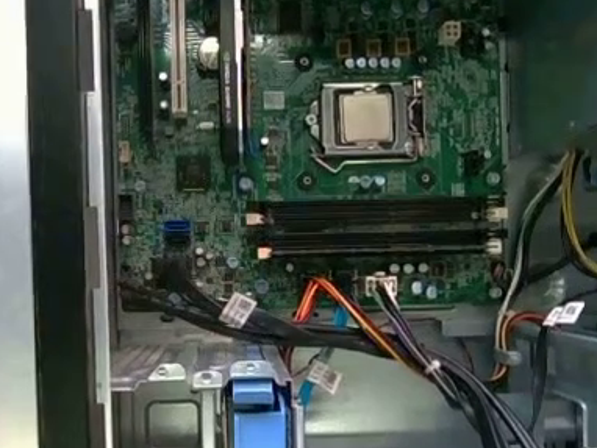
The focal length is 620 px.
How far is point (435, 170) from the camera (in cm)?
39.0
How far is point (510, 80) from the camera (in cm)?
39.5
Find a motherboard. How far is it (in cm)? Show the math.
Position in the image: (308, 105)
Opposite edges: (115, 118), (501, 110)
Span in the image = √((501 − 115)² + (118 − 110)²) = 386 px
True span ≈ 24.4 cm
Distance from the camera = focal length × true span / span in the image = 620 × 24.4 / 386 = 39.2 cm
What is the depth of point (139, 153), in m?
0.387
